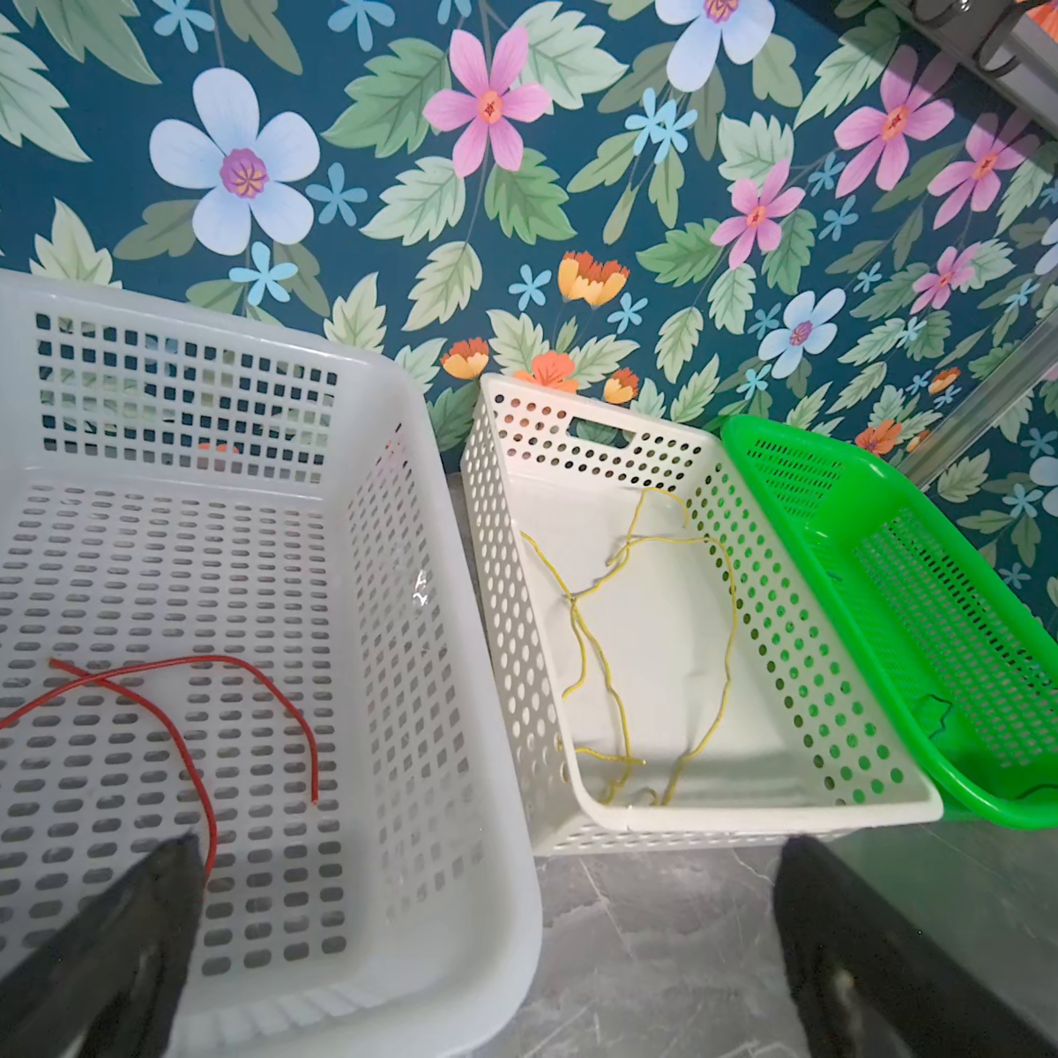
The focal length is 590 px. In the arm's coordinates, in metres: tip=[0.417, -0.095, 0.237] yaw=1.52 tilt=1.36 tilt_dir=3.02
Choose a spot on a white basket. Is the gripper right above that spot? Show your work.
White basket: pixel (90, 475)
Where the gripper would land: (353, 1049)
Error right in the picture ≈ -0.204 m
Error up in the picture ≈ 0.268 m
Picture right, in the arm's axes = (cos(yaw), sin(yaw)) = (cos(1.52), sin(1.52)) = (0.051, 0.999)
Picture up, in the arm's axes = (-sin(yaw), cos(yaw)) = (-0.999, 0.051)
Move = error right × picture right + error up × picture up = -0.204 × (0.051, 0.999) + 0.268 × (-0.999, 0.051) = (-0.278, -0.190) m
Target = tip + move = (0.417, -0.095) + (-0.278, -0.190) = (0.139, -0.285) m
Distance to move = √((-0.278)² + (-0.190)²) = 0.337 m
Lined up (within 0.02 m)? 0.337 ≥ 0.02, so no
